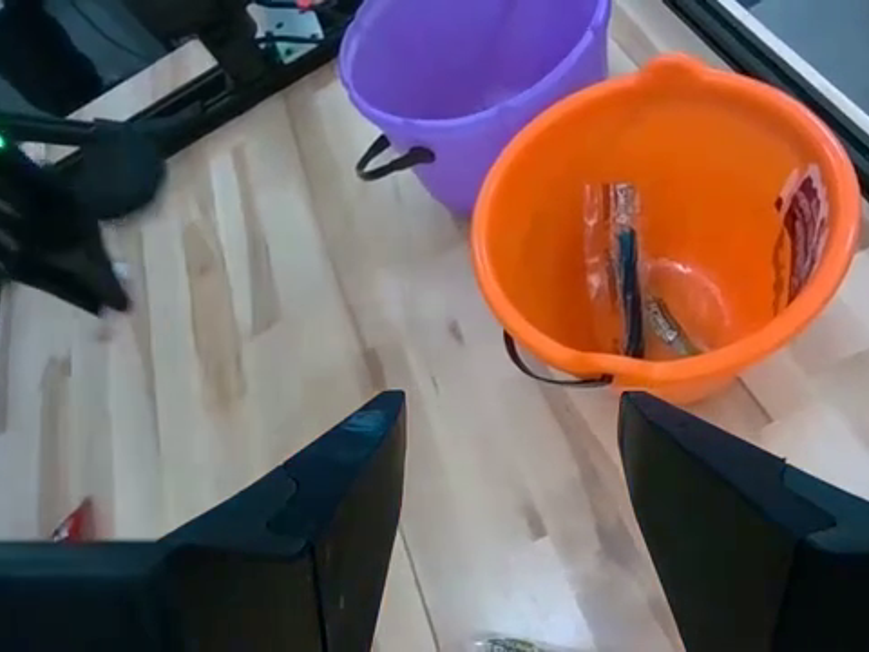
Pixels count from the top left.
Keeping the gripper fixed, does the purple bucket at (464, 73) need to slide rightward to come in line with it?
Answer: yes
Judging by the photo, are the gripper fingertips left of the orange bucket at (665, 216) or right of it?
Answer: left
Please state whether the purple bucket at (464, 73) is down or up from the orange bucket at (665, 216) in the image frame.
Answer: up
